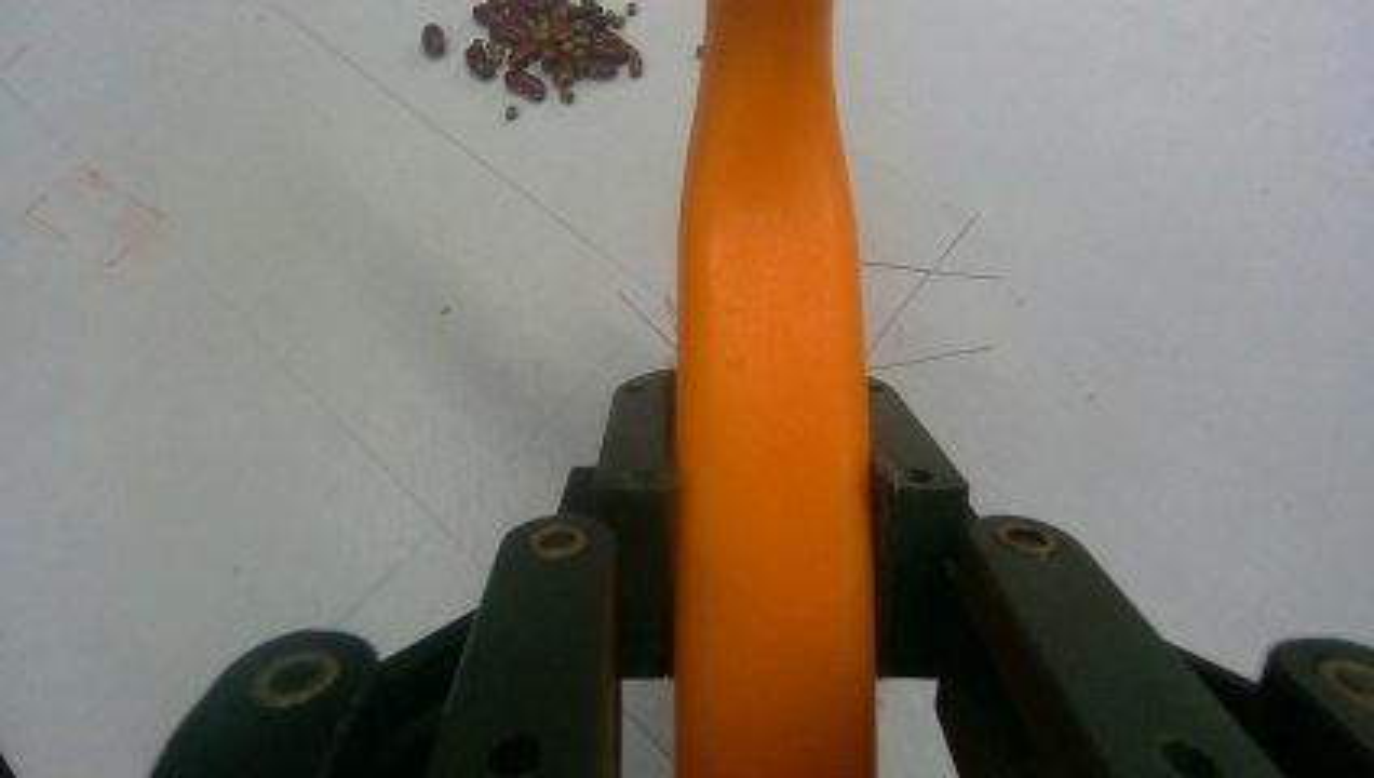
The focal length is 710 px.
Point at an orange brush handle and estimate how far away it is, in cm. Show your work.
Location: (776, 546)
Edge pixels: (678, 389), (866, 389)
Size in the image = 866 - 678 = 188 px
Physical size ≈ 2.2 cm
Distance from the camera = focal length · physical size / size in the image = 710 · 2.2 / 188 = 8.3 cm
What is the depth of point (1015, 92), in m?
0.250
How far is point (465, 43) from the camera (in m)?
0.265
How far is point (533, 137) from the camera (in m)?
0.245
